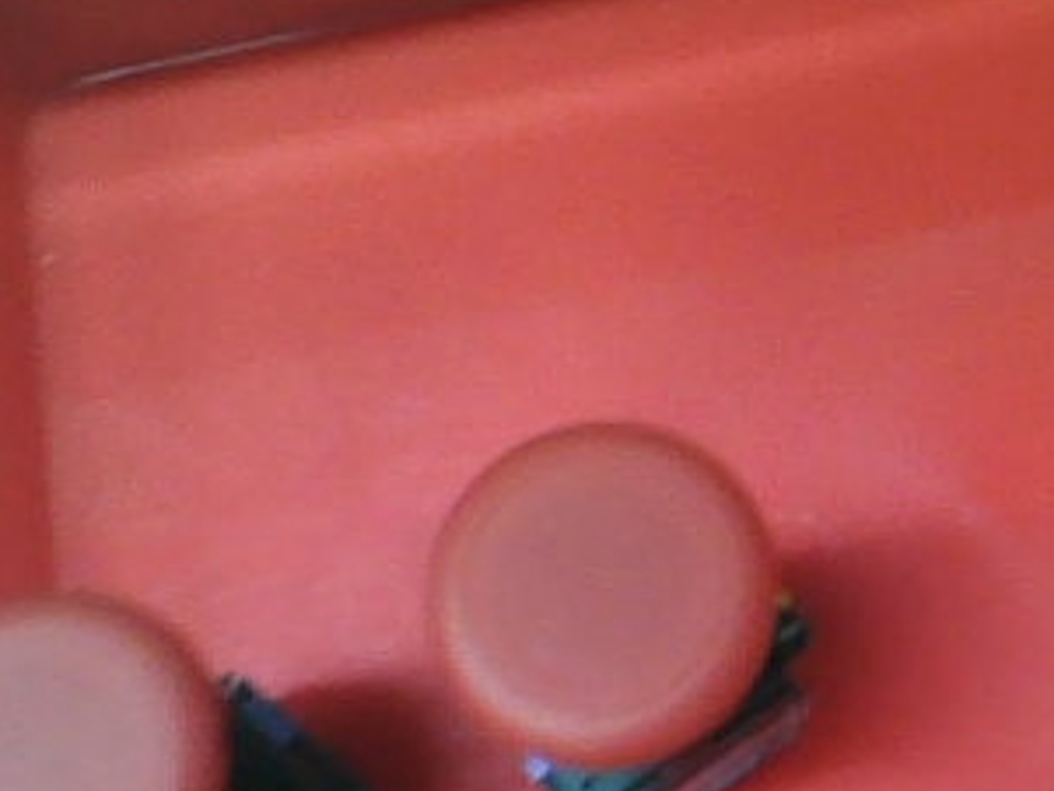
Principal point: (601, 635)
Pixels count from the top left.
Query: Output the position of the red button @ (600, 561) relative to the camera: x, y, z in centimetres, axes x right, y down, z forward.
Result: (0.0, -0.8, 18.5)
